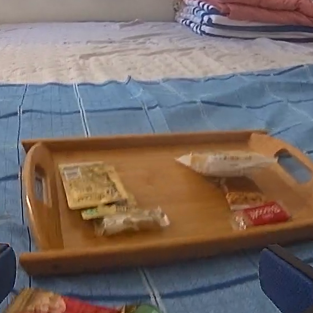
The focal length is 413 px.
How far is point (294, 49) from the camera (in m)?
1.35
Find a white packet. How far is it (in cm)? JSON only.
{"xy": [224, 162], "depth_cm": 46.7}
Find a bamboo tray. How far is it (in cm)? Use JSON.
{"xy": [187, 187], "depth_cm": 50.0}
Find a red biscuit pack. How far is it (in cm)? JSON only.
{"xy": [261, 215], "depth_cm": 43.5}
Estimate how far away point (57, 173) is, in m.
0.51
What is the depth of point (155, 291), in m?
0.35
